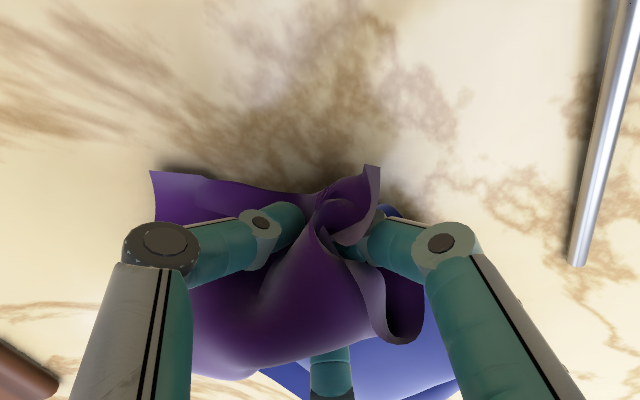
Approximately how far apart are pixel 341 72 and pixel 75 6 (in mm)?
95

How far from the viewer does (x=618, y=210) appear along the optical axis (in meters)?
0.140

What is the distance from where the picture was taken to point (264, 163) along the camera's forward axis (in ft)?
0.427

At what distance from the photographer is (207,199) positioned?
5.41 inches

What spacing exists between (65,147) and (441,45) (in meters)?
0.162

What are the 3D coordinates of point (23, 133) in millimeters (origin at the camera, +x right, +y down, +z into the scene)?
(-128, -29, 125)

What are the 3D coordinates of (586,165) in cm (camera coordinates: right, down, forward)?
(11.3, -1.5, 12.3)

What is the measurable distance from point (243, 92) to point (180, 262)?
0.072 m

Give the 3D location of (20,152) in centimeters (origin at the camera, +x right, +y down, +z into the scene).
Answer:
(-13.4, -2.1, 12.9)

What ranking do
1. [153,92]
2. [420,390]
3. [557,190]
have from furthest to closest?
[420,390], [557,190], [153,92]

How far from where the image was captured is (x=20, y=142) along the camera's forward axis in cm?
12.7

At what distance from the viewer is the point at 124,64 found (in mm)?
110

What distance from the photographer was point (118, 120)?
12.1 cm

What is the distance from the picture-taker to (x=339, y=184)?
0.121 metres

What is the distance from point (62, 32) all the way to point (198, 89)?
0.161 feet

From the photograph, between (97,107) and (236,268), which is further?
(97,107)

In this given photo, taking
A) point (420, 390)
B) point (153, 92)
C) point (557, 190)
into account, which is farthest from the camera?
point (420, 390)

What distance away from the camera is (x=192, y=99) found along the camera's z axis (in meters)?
0.116

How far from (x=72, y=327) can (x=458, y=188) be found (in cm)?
26.0

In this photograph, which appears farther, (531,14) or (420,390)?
(420,390)

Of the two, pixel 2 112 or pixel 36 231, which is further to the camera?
pixel 36 231

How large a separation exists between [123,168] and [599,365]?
1.097 feet

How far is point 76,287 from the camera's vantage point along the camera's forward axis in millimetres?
176
